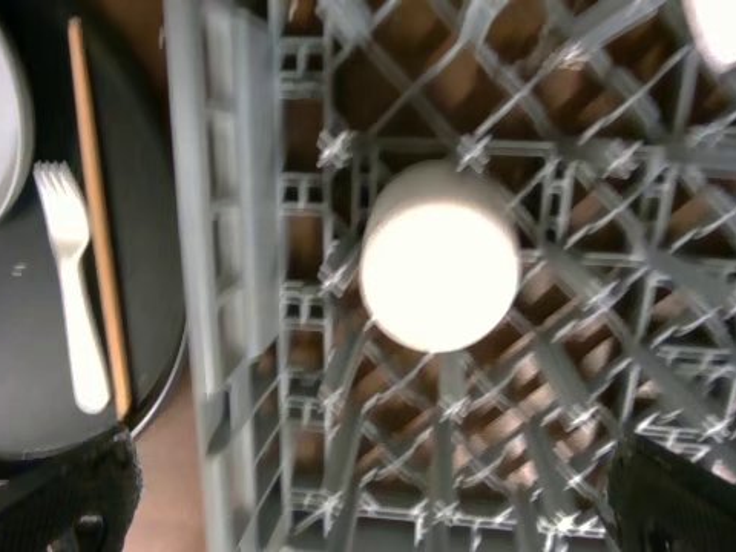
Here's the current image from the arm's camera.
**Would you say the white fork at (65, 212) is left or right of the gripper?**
Left, that's it.

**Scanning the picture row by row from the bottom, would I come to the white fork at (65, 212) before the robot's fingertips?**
No.

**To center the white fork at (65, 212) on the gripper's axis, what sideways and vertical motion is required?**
The gripper should go 19.0 centimetres left and 2.0 centimetres down.

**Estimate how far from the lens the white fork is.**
That's 30.3 centimetres.

